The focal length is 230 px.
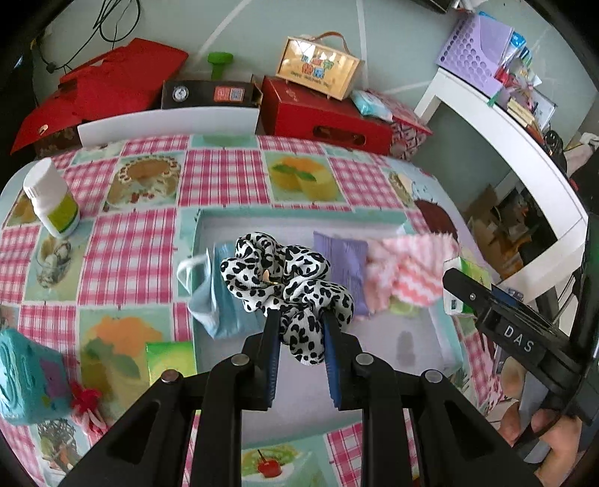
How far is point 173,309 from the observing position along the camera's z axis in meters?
0.20

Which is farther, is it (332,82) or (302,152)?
(332,82)

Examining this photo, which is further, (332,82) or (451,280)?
(332,82)

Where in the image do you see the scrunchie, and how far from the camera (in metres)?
[288, 285], 0.132 metres

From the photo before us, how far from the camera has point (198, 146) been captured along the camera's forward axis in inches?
12.56

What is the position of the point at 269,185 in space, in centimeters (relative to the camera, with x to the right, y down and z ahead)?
(-4.1, -10.3, 31.5)

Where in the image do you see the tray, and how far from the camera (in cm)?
(300, 221), 28.0 cm

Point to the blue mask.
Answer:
(221, 300)

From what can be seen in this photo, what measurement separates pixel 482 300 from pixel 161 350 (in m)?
0.24

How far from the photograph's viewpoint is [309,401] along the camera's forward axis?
7.24 inches

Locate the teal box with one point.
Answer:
[26, 382]

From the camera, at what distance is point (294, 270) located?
5.39 inches

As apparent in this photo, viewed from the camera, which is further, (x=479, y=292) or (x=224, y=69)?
(x=224, y=69)

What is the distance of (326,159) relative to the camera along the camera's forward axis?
1.272ft

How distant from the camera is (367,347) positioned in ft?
0.75

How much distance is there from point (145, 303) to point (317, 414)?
0.20 metres

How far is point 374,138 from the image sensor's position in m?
0.53

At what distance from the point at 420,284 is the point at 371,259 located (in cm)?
6.2

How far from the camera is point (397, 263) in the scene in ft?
0.74

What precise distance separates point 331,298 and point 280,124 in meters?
0.45

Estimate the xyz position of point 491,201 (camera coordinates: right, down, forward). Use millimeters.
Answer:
(1374, -398, 1164)
